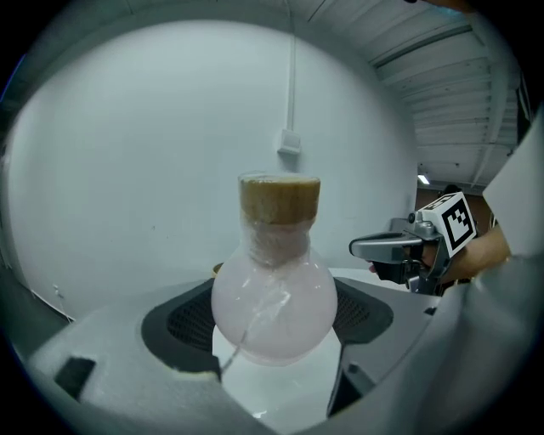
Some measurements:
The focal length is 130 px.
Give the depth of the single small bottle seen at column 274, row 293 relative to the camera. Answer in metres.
0.053
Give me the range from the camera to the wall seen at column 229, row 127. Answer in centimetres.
41.3
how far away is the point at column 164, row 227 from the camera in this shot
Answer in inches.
15.8
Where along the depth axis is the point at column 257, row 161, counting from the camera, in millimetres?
472
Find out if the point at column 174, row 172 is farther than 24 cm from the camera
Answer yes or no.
yes
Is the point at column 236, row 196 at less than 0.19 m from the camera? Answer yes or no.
no
